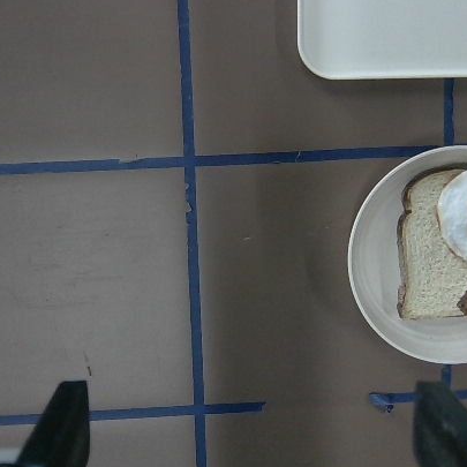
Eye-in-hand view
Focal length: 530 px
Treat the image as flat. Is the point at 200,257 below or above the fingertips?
above
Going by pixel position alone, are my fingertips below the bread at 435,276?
yes
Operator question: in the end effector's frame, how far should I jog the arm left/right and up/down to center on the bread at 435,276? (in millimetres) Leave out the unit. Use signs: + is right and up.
194, -46
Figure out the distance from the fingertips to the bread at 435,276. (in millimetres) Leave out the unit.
381
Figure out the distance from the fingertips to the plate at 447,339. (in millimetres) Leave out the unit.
410
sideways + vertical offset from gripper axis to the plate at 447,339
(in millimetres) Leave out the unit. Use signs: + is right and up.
212, -109
